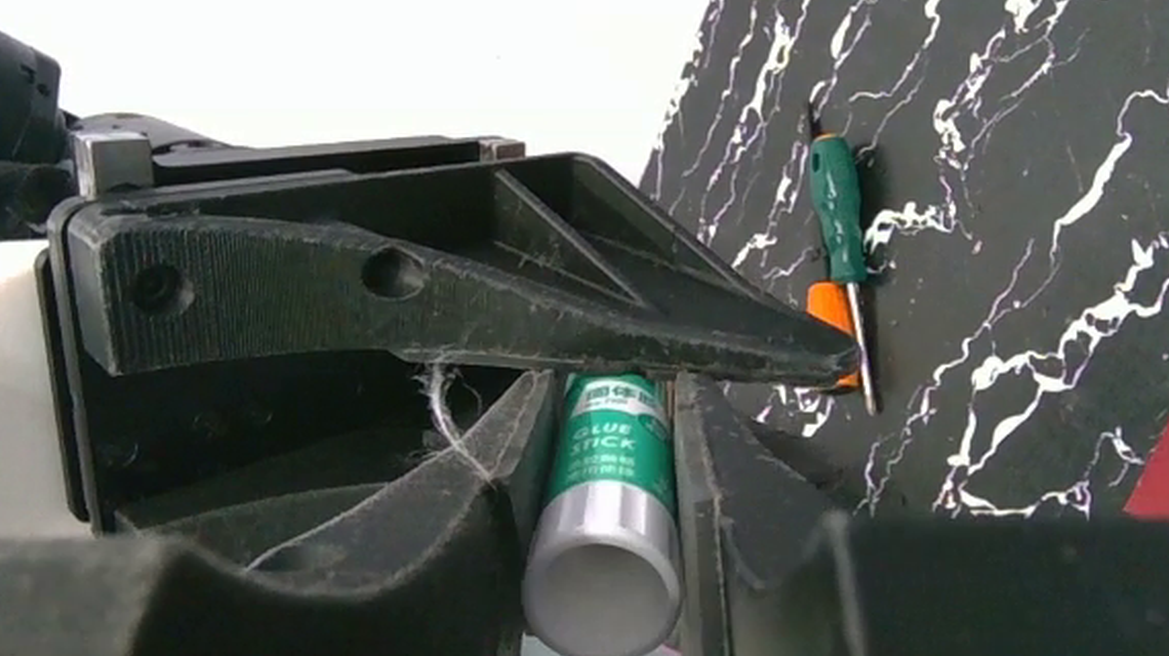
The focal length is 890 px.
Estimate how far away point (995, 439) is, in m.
0.44
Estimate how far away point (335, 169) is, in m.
0.17
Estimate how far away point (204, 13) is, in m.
0.56
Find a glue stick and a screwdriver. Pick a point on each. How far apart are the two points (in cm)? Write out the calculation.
Glue stick: at (601, 568), depth: about 10.7 cm
Screwdriver: at (835, 195), depth: about 51.0 cm
Gap across the image: about 13.8 cm
Depth gap = 51.0 - 10.7 = 40.3 cm
Distance = sqrt(gap across the image^2 + depth gap^2) = sqrt(13.8^2 + 40.3^2) = 42.6 cm
